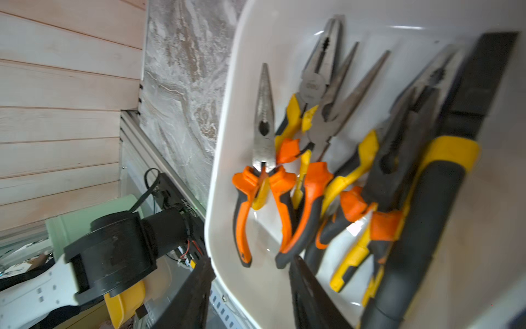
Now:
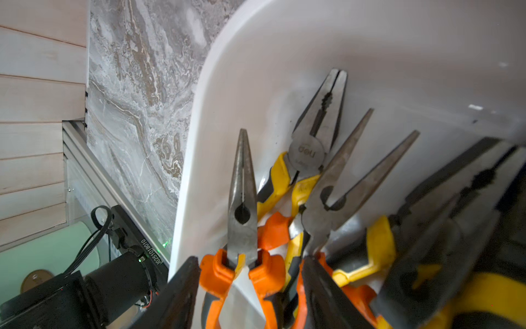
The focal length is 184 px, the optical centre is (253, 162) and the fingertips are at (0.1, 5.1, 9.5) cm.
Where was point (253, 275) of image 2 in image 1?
[272, 179]
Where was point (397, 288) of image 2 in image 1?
[377, 170]
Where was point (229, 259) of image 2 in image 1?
[254, 167]
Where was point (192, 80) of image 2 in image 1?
[226, 55]
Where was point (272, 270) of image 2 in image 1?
[286, 176]
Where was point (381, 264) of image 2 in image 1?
[368, 162]
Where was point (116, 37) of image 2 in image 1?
[168, 32]
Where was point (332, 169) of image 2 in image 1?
[329, 90]
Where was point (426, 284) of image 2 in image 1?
[397, 161]
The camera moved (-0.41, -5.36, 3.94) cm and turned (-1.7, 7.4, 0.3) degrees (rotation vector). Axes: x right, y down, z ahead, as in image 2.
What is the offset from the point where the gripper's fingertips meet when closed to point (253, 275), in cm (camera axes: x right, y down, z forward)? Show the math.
Match in image 1: (272, 179)
Lens distortion: small
Corrected for the turn = (272, 179) rotated by (1.7, -7.4, -0.3) degrees = (248, 173)
Parallax in y = 173 - 275 = -102 px
Pixels from centre = 173 - 162 = 11 px
Depth = (focal length × move down - pixels from centre × move ahead) / parallax = (184 × (-5.36) - 11 × 3.94) / (-102) = (-986.24 - 43.34) / (-102) = -1029.58 / (-102) = 10.1 cm
Right of the camera ≈ 0.0 cm
Down from the camera ≈ 5.8 cm
Offset = (right, down, depth) - fingertips = (0.0, 5.8, 10.1) - (0.1, 5.1, 9.5) = (-0.1, 0.7, 0.6) cm
Between the fingers? yes
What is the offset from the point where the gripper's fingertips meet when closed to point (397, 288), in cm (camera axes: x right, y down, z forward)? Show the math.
Match in image 1: (377, 170)
Lens distortion: small
Corrected for the turn = (377, 170) rotated by (1.7, -7.4, -0.3) degrees = (345, 164)
Parallax in y = 164 - 288 = -124 px
Pixels from centre = 164 - 162 = 2 px
Depth = (focal length × move down - pixels from centre × move ahead) / parallax = (184 × (-5.36) - 2 × 3.94) / (-124) = (-986.24 - 7.88) / (-124) = -994.12 / (-124) = 8.0 cm
Right of the camera ≈ 6.3 cm
Down from the camera ≈ 5.1 cm
Offset = (right, down, depth) - fingertips = (6.3, 5.1, 8.0) - (0.1, 5.1, 9.5) = (6.2, 0.0, -1.5) cm
Between the fingers? no
